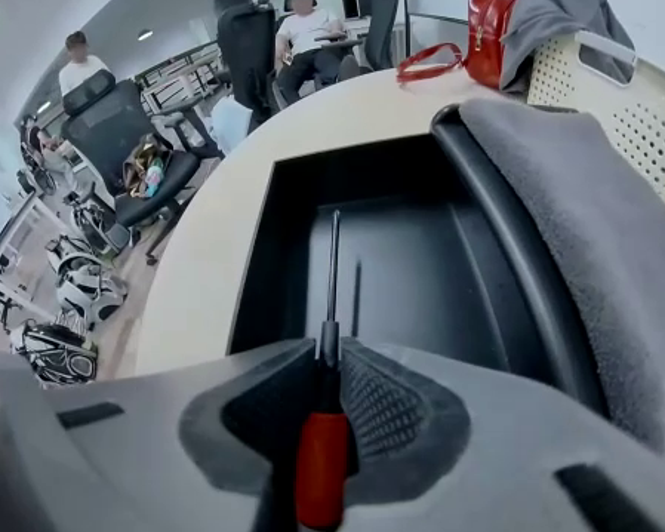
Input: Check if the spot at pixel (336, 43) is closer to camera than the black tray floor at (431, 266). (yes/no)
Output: No
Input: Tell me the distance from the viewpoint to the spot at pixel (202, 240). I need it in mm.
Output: ~205 millimetres
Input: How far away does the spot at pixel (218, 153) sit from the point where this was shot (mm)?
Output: ~922 millimetres
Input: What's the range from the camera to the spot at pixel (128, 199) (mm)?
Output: ~860 millimetres
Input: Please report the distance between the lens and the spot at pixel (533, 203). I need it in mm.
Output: ~68 millimetres
